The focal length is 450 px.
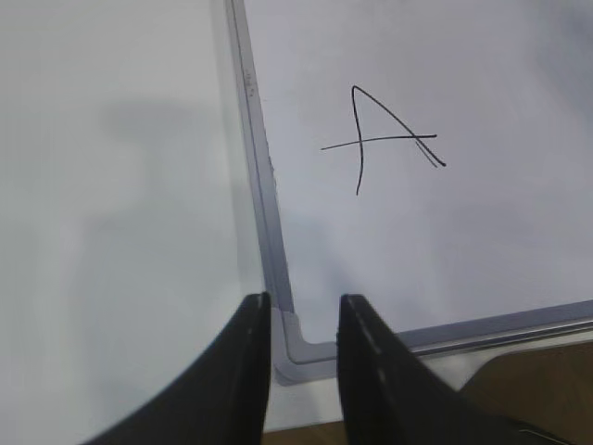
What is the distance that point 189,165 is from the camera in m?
0.367

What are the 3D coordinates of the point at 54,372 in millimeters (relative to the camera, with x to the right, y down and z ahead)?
(-157, 107, 298)

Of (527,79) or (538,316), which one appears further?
(527,79)

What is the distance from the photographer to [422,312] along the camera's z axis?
313 millimetres

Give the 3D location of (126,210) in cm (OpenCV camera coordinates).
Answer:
(-13.0, 0.3, 34.9)

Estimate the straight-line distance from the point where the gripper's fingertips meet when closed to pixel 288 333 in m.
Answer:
0.194

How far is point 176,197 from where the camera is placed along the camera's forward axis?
1.163ft

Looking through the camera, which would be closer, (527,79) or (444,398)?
(444,398)

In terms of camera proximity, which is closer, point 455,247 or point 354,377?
point 354,377

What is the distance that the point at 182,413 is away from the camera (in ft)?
0.222

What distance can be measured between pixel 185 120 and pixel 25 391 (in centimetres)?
22.8

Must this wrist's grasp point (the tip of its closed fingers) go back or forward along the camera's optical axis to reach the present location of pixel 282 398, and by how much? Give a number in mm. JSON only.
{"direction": "forward", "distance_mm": 171}

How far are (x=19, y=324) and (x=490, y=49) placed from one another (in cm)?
44.1

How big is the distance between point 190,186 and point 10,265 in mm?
137

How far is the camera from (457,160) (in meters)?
0.368

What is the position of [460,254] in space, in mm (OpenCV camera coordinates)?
(119, 34, 332)

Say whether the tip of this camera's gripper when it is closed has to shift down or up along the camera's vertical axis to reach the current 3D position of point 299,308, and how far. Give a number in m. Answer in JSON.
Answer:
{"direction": "down", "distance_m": 0.038}

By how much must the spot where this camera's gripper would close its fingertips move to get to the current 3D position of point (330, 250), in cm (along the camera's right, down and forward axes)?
(2.3, 0.0, 21.3)

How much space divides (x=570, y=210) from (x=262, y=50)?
0.289 meters

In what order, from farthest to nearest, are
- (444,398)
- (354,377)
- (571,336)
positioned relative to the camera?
(571,336), (354,377), (444,398)

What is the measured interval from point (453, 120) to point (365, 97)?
7.6cm

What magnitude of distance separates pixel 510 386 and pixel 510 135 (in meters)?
0.196

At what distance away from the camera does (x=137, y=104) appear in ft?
1.295

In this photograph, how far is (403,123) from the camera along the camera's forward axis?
383 mm

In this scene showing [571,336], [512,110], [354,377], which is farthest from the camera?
[512,110]

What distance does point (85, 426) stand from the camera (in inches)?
11.21

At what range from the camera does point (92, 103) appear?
0.395m
